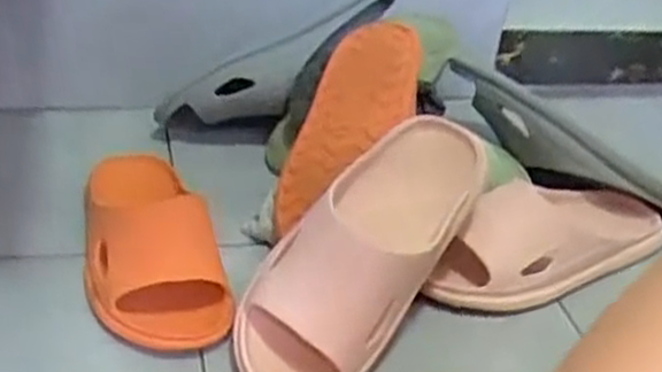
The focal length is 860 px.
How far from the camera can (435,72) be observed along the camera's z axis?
2.995 ft

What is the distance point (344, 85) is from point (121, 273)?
25.7cm

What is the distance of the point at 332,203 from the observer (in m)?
0.66

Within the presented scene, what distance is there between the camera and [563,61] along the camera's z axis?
43.99 inches

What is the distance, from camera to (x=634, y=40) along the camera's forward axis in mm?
1300

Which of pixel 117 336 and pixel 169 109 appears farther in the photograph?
pixel 169 109

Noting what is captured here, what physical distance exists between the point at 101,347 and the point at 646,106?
2.549ft

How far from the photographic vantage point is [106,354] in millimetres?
623

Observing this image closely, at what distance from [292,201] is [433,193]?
125mm

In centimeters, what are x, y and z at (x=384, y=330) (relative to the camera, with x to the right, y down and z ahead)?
(3.8, 10.2, 60.9)

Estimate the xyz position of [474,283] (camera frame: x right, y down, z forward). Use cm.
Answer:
(11.5, 7.8, 69.8)

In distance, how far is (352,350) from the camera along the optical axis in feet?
1.97

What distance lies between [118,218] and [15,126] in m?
0.28

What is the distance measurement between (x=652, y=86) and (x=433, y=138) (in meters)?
0.56

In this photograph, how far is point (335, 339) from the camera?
601mm

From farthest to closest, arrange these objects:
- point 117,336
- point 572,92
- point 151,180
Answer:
point 572,92 > point 151,180 > point 117,336

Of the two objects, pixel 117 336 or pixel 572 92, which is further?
pixel 572 92

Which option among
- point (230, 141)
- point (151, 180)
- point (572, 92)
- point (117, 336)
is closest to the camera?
point (117, 336)

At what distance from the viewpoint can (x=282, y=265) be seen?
0.63 m

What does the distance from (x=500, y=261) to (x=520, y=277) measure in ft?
0.07

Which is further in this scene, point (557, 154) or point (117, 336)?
point (557, 154)

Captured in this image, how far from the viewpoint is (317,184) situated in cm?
74.4

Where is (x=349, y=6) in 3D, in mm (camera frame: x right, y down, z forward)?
(19, -184, 882)
